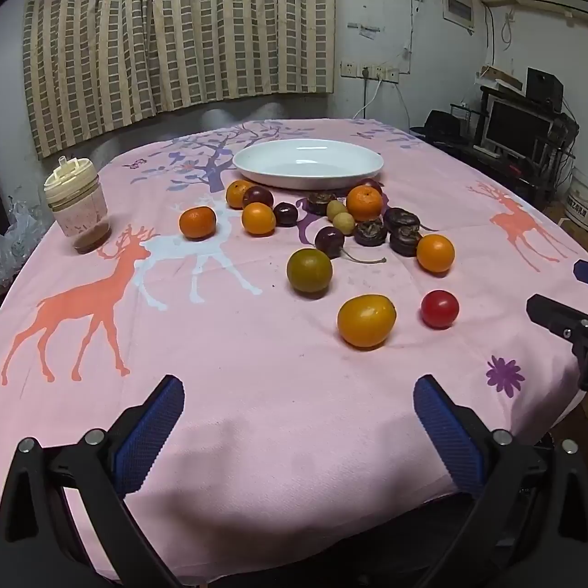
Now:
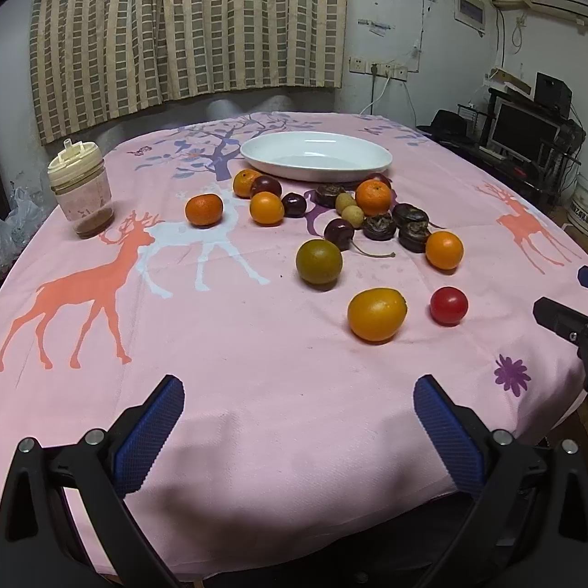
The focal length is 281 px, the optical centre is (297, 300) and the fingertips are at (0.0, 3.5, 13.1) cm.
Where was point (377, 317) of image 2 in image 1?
[367, 324]
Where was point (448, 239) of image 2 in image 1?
[438, 242]
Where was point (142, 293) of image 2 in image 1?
[139, 306]
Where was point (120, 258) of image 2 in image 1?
[117, 272]
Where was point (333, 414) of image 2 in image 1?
[327, 421]
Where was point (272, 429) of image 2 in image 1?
[268, 437]
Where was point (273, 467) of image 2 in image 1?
[269, 473]
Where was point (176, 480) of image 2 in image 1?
[177, 486]
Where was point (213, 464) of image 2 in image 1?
[212, 470]
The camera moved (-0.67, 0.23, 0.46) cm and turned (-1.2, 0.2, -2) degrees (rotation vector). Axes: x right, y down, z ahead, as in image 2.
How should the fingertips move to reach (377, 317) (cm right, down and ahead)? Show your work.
Match in image 1: (367, 324)
Lens distortion: small
Without the rotation = (367, 324) rotated by (1.2, -0.2, 2) degrees = (365, 320)
Parallax in x = 365 − 377 = -12 px
Pixels from centre = 365 − 297 = 68 px
Depth = (focal length × move right − pixels from centre × move ahead) ÷ parallax = (281 × (-0.67) − 68 × 0.46) ÷ (-12) = (-188.27 − 31.28) ÷ (-12) = -219.55 ÷ (-12) = 18.3 cm
Right of the camera ≈ 5.4 cm
Down from the camera ≈ 1.2 cm
From the fingertips = (right, down, depth) − fingertips = (5.4, 1.2, 18.3) − (0.0, 3.5, 13.1) = (5.4, -2.3, 5.2) cm
Would the fingertips close on that exact spot? no
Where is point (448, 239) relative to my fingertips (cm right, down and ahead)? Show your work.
Match in image 1: (438, 242)
Lens distortion: too large to triangulate
Depth by eye ≈ 23.4 cm
Right of the camera ≈ 14.2 cm
Down from the camera ≈ -5.7 cm
From the fingertips = (right, down, depth) − fingertips = (14.2, -5.7, 23.4) − (0.0, 3.5, 13.1) = (14.2, -9.2, 10.3) cm
Would the fingertips close on that exact spot? no
